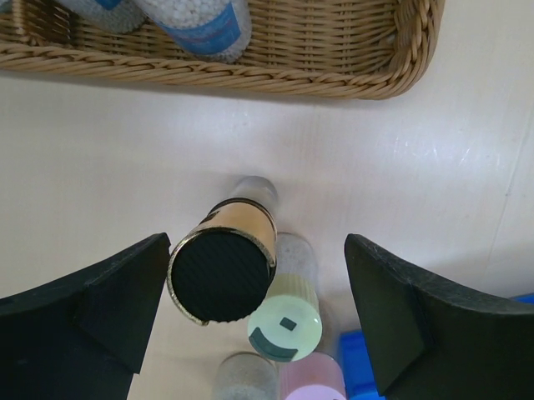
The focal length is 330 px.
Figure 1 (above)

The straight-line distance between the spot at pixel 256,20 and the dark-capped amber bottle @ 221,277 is 8.6 inches.
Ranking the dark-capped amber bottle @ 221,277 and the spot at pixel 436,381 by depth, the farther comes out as the dark-capped amber bottle @ 221,277.
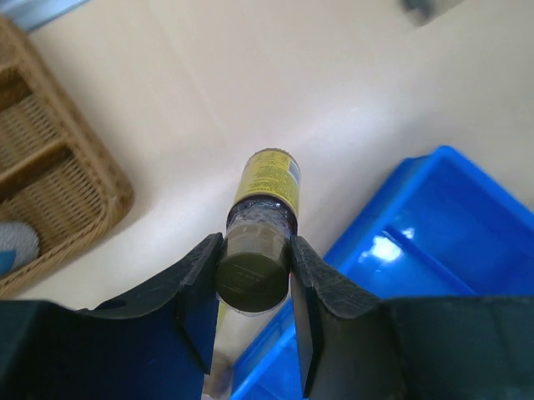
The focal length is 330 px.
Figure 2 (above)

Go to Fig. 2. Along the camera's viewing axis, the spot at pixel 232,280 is 4.9 inches out.
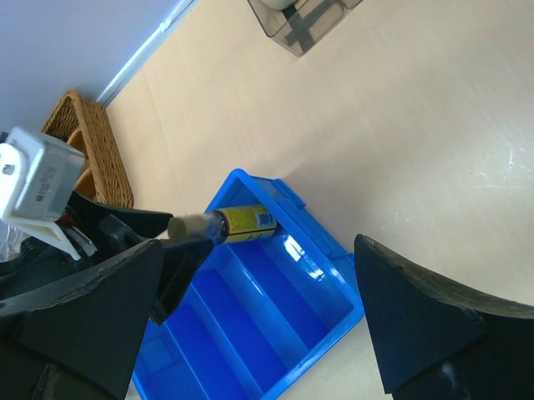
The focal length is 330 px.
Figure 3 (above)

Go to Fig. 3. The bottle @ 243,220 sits 13.5 inches from the camera.
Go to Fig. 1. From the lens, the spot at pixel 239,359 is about 12.4 inches away.
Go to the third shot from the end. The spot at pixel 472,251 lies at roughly 11.6 inches from the camera.
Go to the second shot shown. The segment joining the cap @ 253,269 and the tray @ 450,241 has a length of 13.9 inches.
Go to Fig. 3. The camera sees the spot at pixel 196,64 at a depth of 20.7 inches.
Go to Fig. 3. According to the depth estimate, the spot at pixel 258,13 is 16.1 inches from the camera.
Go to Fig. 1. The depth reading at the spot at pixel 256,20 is 10.1 inches.
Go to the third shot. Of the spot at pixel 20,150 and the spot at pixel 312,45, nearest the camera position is the spot at pixel 20,150.
